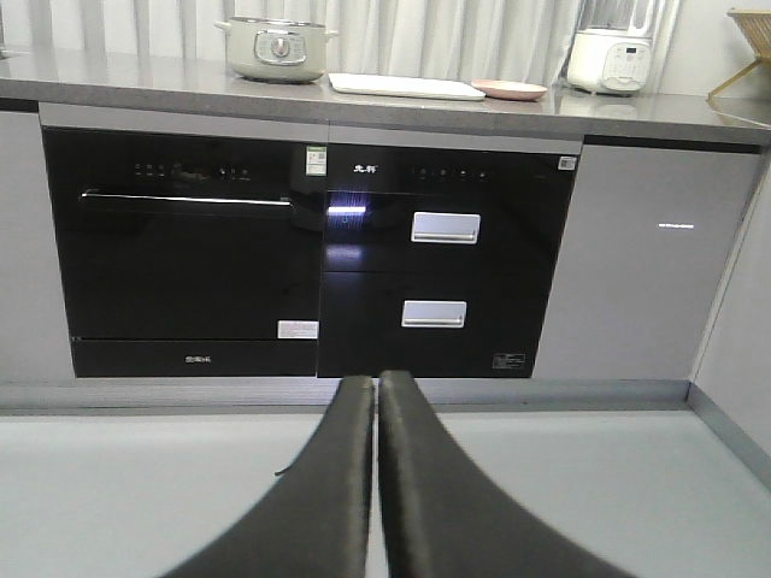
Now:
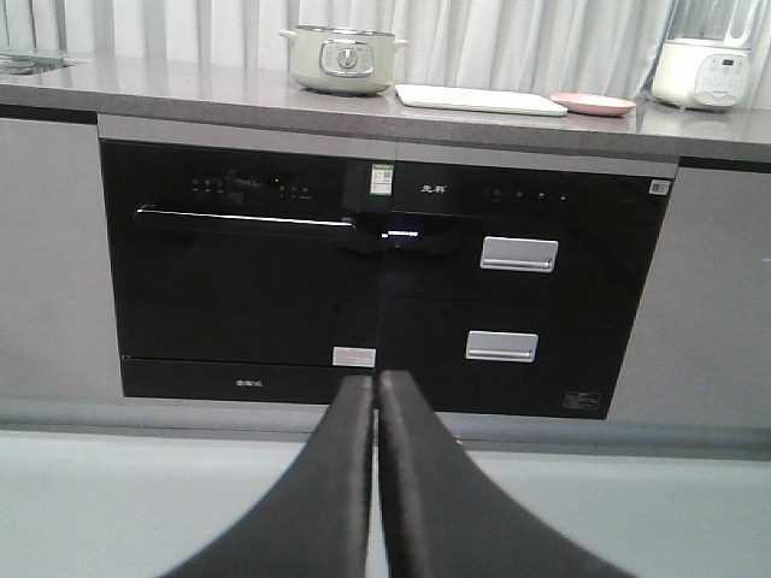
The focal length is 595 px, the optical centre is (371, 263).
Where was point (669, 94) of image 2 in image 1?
[581, 80]
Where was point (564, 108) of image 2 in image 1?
[482, 94]
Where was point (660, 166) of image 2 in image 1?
[567, 144]
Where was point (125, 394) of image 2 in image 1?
[77, 375]
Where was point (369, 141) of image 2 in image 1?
[303, 125]
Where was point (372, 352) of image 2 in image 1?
[315, 324]
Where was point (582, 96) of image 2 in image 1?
[501, 83]
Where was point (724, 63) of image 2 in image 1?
[628, 51]
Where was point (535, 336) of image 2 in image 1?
[464, 303]
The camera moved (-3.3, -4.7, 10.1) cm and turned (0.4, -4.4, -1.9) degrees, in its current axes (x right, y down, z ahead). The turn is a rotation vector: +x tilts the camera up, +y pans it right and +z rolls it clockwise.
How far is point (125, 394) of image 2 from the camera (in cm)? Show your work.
Same point in image 1: (77, 375)
Lens distortion: small
Without the rotation = (77, 375) rotated by (-0.4, 4.4, 1.9) degrees = (128, 367)
Disparity in y = 367 - 394 = -27 px
Pixels from centre = 367 - 263 = 104 px
Depth = (focal length * move down - pixels from centre * move ahead) / disparity = (595 * (-4.7) - 104 * 10.1) / (-27) = (-2796.5 - 1050.4) / (-27) = -3846.9 / (-27) = 142.5 cm
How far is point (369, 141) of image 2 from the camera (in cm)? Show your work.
Same point in image 1: (303, 125)
Lens distortion: small
Without the rotation = (303, 125) rotated by (-0.4, 4.4, 1.9) degrees = (354, 129)
Disparity in x = 354 - 369 = -15 px
Pixels from centre = 354 - 371 = -17 px
Depth = (focal length * move right - pixels from centre * move ahead) / disparity = (595 * (-3.3) - (-17) * 10.1) / (-15) = (-1963.5 - (-171.7)) / (-15) = -1791.8 / (-15) = 119.5 cm
